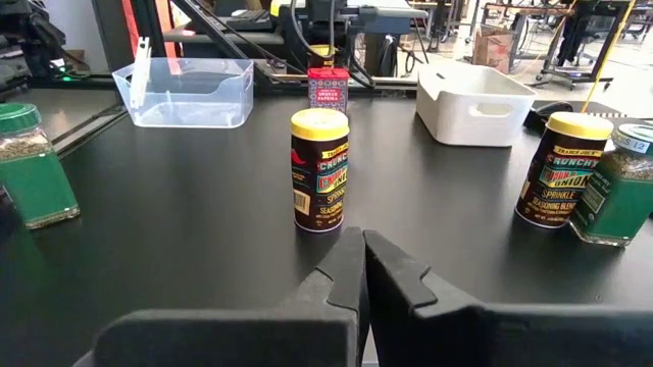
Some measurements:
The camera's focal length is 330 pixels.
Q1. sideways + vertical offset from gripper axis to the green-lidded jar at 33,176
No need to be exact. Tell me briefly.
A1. Move 282 millimeters to the left and 41 millimeters down.

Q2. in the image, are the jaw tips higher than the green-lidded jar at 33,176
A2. No.

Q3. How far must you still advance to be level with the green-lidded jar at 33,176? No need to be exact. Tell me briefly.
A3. About 185 millimeters.

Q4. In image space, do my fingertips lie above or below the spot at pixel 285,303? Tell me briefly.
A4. The fingertips appear above the spot at pixel 285,303 in the image.

